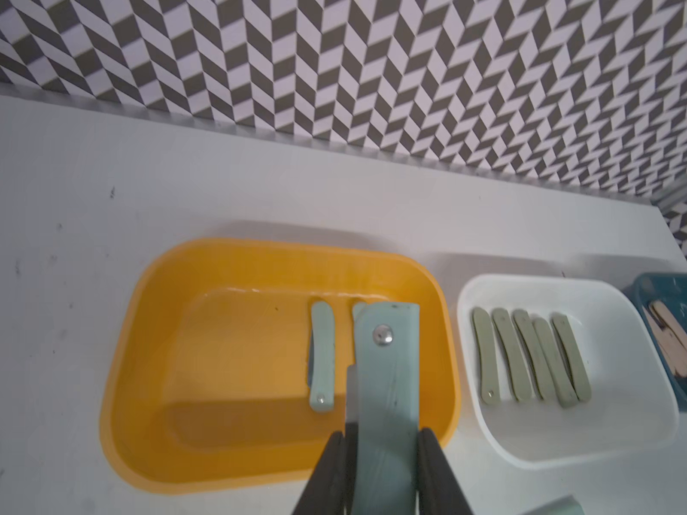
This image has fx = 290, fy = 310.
Input: How far back from the lens is the yellow storage box at (129,356) (millimeters)? Use a full sentence.
Output: In this image, the depth of the yellow storage box at (129,356) is roughly 233 millimetres.
Input: Compute the depth of the spot at (623,152) in camera coordinates. Report lengths in millimeters. Use a full sentence.
Output: The spot at (623,152) is at a depth of 502 millimetres.
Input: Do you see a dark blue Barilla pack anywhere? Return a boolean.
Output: false
Input: What's the camera's distance to the spot at (138,463) (millimeters)? Use a full sentence.
Output: The range from the camera to the spot at (138,463) is 203 millimetres.
Input: How far into the scene is the mint-blue fruit knife at (386,379), counting from the camera (millimeters)? Use a full sentence.
Output: The camera sees the mint-blue fruit knife at (386,379) at a depth of 81 millimetres.
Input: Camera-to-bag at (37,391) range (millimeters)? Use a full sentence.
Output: No bag in view, so I can't say.
